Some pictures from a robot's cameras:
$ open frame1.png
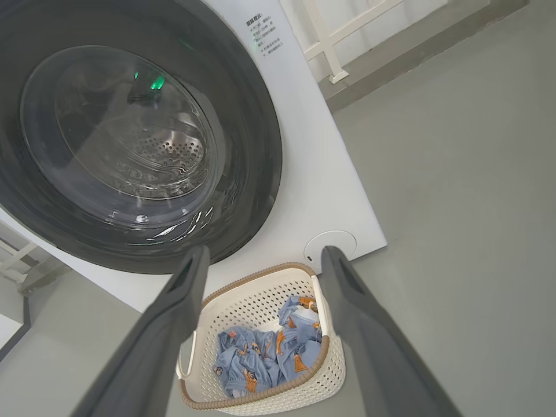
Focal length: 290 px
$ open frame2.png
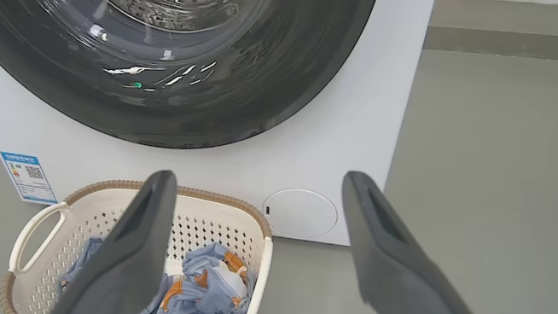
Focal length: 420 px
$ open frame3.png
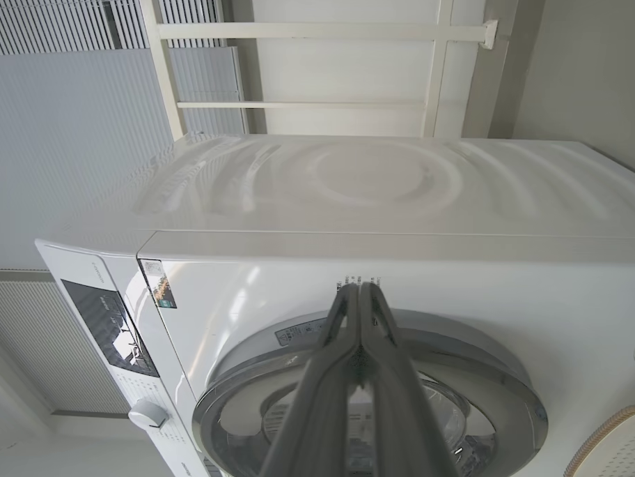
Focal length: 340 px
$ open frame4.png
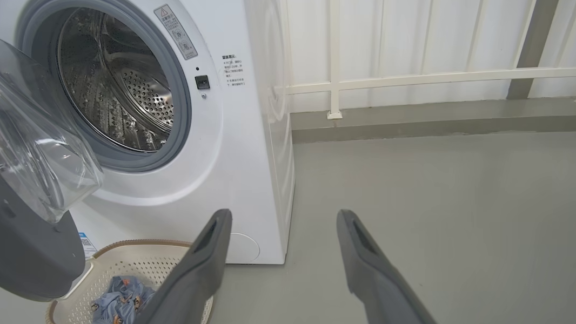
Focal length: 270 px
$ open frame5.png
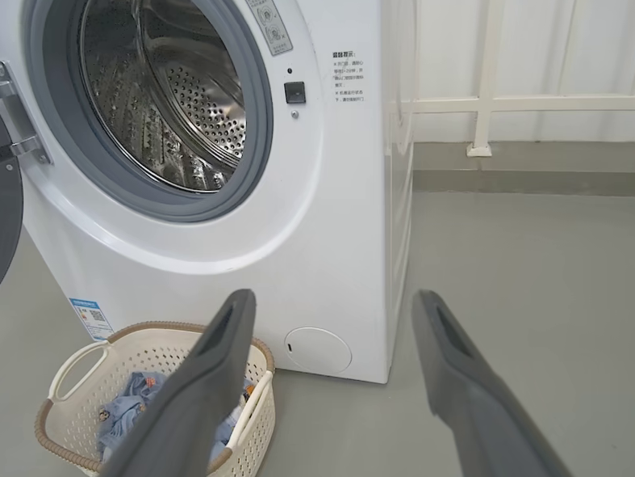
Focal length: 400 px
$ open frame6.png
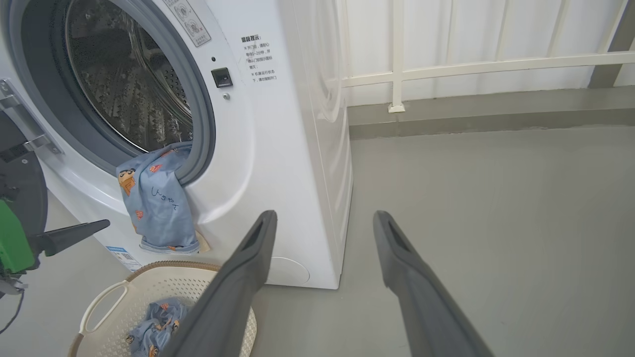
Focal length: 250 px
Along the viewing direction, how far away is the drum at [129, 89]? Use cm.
about 59.2 cm

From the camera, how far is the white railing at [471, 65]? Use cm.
about 90.1 cm

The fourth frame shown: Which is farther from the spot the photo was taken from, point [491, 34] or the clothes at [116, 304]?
point [491, 34]

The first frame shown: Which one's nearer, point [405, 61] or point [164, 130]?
point [164, 130]

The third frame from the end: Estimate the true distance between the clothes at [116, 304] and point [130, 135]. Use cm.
about 37.7 cm

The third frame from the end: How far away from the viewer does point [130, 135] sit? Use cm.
about 62.9 cm

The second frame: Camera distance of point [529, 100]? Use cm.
about 99.2 cm

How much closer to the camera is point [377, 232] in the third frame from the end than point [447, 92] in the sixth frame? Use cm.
40.0 cm

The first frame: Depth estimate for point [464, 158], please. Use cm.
about 67.2 cm

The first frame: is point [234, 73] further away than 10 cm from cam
yes

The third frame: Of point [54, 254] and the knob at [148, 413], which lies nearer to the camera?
point [54, 254]

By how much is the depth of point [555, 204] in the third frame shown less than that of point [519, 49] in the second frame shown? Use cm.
77.8 cm

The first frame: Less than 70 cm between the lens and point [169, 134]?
yes

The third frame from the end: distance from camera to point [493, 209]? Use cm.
about 74.1 cm

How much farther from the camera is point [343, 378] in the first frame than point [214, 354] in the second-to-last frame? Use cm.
36.7 cm

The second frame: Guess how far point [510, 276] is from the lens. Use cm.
about 63.3 cm

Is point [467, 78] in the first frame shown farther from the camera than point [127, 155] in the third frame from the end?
yes

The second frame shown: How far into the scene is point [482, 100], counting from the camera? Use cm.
about 98.8 cm

